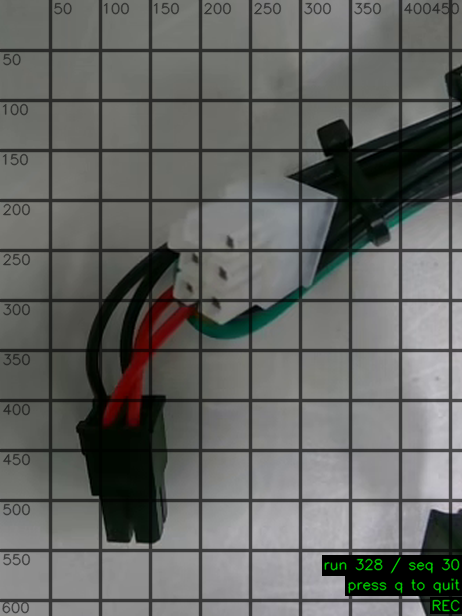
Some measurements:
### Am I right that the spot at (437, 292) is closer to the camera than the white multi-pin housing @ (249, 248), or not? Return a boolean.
false

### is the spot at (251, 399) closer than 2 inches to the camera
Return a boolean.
false

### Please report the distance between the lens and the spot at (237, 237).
roughly 2.4 inches

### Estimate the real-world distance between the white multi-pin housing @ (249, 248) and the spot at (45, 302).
roughly 2.0 inches

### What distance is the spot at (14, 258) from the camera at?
roughly 3.8 inches

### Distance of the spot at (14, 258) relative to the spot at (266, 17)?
roughly 2.4 inches

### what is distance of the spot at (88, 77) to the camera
roughly 3.4 inches

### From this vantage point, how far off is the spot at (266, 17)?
roughly 3.4 inches

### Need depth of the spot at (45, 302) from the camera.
roughly 3.9 inches

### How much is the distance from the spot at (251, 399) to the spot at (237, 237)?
roughly 2.2 inches

